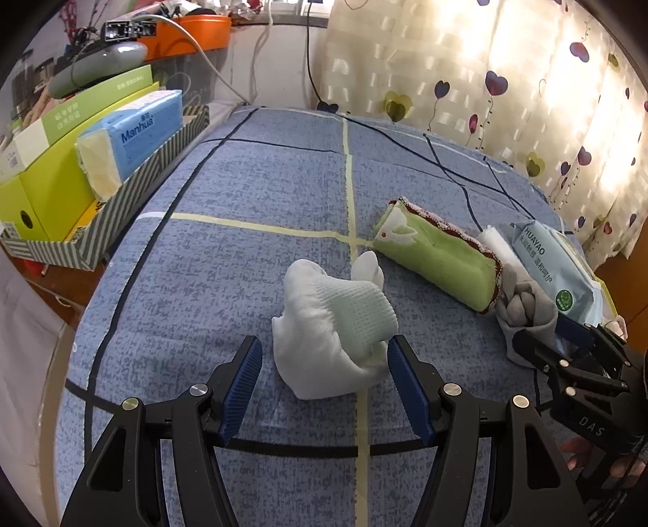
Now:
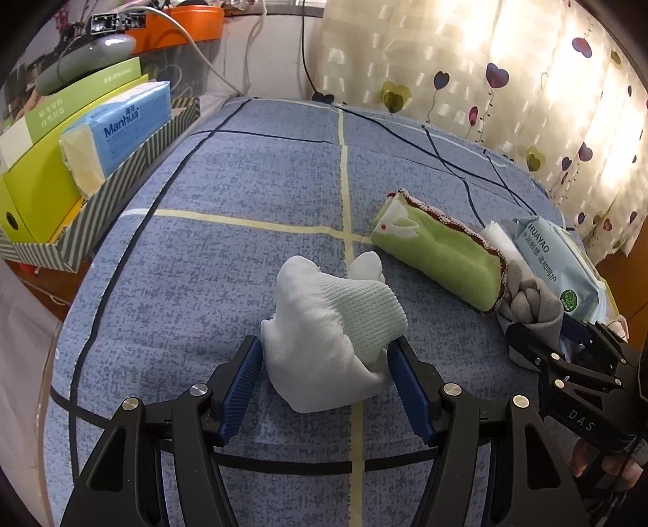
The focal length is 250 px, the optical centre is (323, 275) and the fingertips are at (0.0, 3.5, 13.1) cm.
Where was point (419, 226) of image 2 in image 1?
[417, 233]
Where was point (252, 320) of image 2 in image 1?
[266, 315]
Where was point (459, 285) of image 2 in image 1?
[455, 287]
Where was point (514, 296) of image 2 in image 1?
[509, 299]
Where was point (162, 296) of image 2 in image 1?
[181, 292]
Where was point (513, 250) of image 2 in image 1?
[509, 254]
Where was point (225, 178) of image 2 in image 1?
[237, 185]
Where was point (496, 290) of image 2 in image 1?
[490, 292]
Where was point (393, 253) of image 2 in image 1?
[393, 258]
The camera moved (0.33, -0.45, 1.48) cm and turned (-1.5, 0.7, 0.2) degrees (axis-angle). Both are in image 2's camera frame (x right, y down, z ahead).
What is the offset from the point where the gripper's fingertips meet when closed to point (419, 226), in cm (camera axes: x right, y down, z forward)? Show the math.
Same point in image 1: (417, 233)
Lens distortion: small
With the camera's turn undone = (417, 233) rotated by (1.5, -0.7, -0.2) degrees = (414, 226)
Disparity in x = 414 - 419 = -5 px, too small to triangulate
Estimated depth ≈ 16.6 cm
Right of the camera ≈ 6.8 cm
Down from the camera ≈ -3.5 cm
From the fingertips = (right, down, depth) - fingertips = (6.8, -3.5, 16.6) - (0.0, 3.5, 13.1) = (6.8, -7.0, 3.5) cm
Between the fingers? no
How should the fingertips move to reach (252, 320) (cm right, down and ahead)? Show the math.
Same point in image 1: (266, 315)
Lens distortion: too large to triangulate
Estimated depth ≈ 13.3 cm
Right of the camera ≈ -3.9 cm
Down from the camera ≈ 2.5 cm
From the fingertips = (right, down, depth) - fingertips = (-3.9, 2.5, 13.3) - (0.0, 3.5, 13.1) = (-3.9, -1.0, 0.2) cm
Between the fingers? maybe
